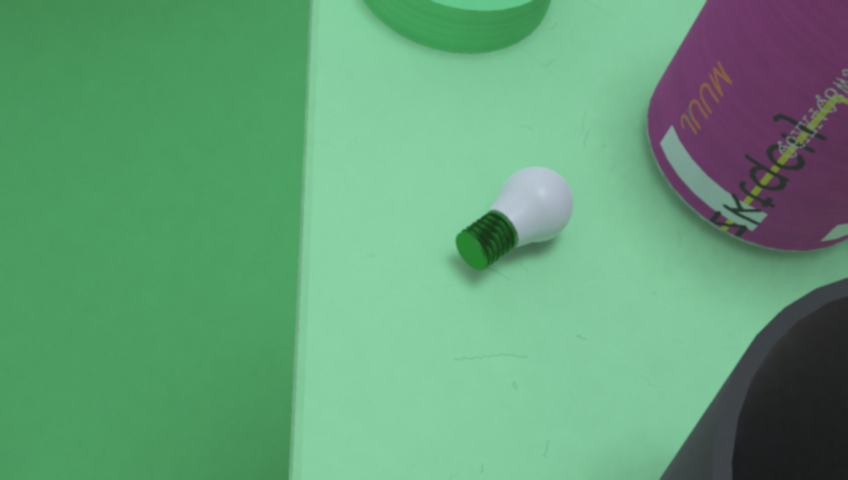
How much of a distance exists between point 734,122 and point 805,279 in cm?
5.9

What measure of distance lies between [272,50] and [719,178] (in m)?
1.173

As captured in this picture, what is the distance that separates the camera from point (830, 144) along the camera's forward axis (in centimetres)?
23.0

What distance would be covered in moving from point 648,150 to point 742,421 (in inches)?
4.52

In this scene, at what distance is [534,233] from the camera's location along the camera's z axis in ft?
0.818

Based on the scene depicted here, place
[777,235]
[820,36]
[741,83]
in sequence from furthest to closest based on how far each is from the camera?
[777,235], [741,83], [820,36]

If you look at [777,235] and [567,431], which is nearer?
[567,431]

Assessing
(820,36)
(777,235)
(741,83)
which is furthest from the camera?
(777,235)

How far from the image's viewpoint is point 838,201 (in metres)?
0.248

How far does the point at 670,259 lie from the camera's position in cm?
26.8

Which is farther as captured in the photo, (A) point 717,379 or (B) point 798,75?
(A) point 717,379

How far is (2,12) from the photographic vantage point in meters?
1.317

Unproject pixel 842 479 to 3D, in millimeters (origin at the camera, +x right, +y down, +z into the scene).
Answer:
(93, 53, 210)

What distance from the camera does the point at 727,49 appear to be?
0.782ft

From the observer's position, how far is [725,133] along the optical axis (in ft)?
0.815

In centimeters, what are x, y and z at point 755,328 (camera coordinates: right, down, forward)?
(9.1, 2.4, 26.1)

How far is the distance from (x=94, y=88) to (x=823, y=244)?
1171 millimetres

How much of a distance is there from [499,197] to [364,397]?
0.210 feet

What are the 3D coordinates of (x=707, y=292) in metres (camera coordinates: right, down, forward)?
(0.079, 0.015, 0.265)

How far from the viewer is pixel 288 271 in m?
1.190

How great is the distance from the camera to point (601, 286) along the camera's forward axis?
0.260 metres

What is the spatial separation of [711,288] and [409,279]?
0.086 m
